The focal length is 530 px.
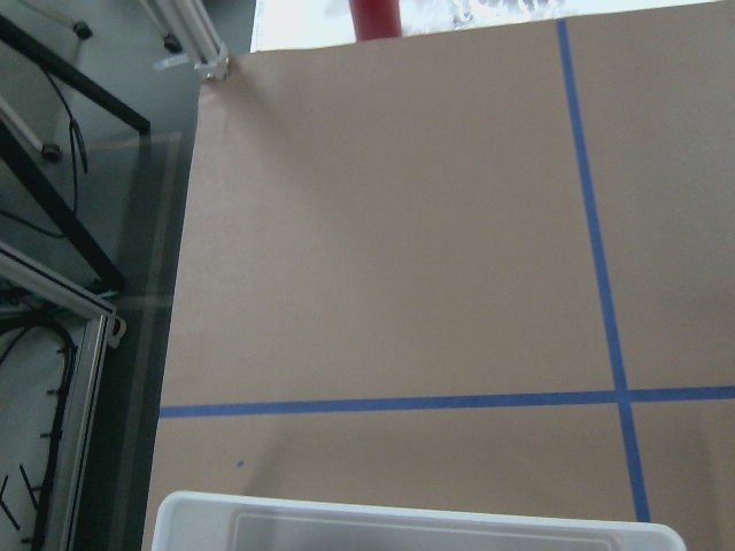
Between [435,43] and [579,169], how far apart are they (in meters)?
0.226

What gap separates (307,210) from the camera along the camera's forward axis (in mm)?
550

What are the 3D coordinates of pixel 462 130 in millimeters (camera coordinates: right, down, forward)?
(98, -155, 557)

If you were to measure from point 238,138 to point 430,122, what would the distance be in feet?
0.703

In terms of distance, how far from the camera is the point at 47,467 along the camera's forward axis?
1141 mm

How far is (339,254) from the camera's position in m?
0.525

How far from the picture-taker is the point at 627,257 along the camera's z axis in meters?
0.474

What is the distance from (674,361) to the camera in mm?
434

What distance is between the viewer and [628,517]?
39.7 centimetres

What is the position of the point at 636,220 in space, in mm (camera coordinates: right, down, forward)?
(245, -53, 486)

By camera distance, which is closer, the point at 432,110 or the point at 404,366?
the point at 404,366

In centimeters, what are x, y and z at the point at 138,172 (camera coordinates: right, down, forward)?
(-66.0, -30.5, 153.5)

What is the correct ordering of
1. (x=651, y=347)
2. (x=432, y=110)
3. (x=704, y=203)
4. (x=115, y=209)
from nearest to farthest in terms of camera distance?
(x=651, y=347) < (x=704, y=203) < (x=432, y=110) < (x=115, y=209)

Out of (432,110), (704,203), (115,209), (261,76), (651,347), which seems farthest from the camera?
(115,209)

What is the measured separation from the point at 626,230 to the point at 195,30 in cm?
46.1

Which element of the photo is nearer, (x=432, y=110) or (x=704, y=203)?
(x=704, y=203)

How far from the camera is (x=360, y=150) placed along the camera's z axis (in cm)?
56.8

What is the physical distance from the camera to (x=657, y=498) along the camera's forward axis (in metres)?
0.398

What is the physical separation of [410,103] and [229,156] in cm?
20.8

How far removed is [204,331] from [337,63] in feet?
1.115

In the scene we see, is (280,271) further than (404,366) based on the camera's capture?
Yes

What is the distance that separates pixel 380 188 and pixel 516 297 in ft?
0.576

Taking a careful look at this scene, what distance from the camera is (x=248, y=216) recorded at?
560 millimetres
